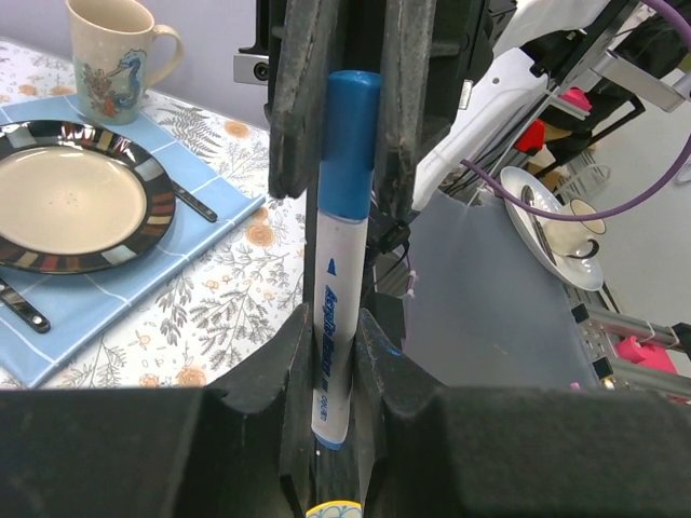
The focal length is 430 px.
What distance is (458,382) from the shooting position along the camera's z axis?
22.40 inches

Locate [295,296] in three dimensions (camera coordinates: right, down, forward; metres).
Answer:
(-0.053, 0.042, 0.538)

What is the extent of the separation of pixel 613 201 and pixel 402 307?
244.1cm

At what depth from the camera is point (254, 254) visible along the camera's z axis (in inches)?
21.62

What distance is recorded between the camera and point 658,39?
1.225 metres

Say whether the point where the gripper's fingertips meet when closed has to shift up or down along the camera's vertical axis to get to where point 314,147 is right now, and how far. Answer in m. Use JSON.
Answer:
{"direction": "up", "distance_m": 0.040}

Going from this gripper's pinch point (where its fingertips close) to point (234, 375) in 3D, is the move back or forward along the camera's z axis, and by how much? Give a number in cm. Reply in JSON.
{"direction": "back", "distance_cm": 6.5}

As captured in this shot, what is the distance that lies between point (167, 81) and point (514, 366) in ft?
2.328

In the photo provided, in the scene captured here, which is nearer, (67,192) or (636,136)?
(67,192)

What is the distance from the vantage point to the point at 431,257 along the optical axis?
0.700m

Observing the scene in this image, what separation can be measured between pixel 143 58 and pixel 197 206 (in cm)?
19.3

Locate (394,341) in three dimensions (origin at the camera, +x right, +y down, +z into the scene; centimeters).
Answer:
(7.6, 10.4, 56.0)

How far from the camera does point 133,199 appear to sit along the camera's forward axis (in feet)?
1.654

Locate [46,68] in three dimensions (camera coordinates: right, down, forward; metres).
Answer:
(-0.409, -0.274, 0.589)

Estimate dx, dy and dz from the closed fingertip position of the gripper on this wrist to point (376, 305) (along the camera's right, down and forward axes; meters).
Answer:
(0.055, 0.041, 0.433)

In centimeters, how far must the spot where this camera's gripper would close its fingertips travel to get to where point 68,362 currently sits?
34.6

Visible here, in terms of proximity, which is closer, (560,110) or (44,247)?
(44,247)

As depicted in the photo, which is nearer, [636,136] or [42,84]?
[42,84]

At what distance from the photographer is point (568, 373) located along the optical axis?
674mm

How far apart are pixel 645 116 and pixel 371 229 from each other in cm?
267.7

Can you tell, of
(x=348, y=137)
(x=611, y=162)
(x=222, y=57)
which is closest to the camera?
(x=348, y=137)

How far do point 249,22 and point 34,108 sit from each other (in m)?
0.317

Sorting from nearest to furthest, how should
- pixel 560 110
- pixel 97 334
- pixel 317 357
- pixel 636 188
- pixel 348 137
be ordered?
1. pixel 348 137
2. pixel 317 357
3. pixel 97 334
4. pixel 560 110
5. pixel 636 188

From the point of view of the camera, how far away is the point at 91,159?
1.671ft

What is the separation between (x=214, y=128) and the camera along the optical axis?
0.662 meters

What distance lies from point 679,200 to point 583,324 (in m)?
1.897

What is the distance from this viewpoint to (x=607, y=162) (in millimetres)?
2572
